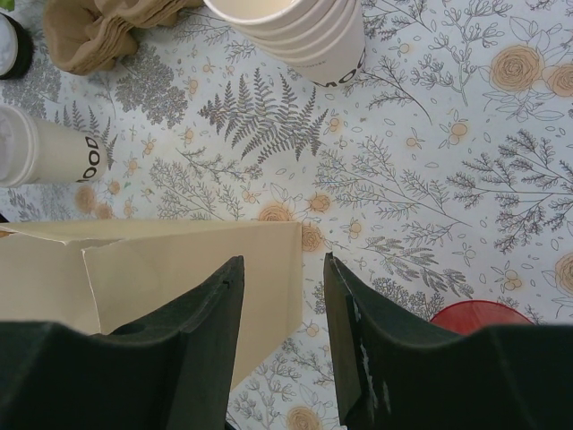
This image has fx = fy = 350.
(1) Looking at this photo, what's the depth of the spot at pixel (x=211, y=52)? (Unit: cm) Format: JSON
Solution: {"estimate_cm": 41.0}
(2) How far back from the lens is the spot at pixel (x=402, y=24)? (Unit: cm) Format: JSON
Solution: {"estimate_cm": 33.3}
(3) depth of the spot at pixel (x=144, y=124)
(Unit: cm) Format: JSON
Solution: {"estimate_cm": 44.8}
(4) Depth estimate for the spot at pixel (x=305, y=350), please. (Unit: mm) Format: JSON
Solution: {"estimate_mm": 378}
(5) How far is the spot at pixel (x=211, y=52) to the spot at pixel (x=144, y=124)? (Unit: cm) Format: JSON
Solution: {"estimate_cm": 12.6}
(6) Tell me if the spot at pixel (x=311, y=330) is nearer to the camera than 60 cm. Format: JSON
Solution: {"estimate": true}
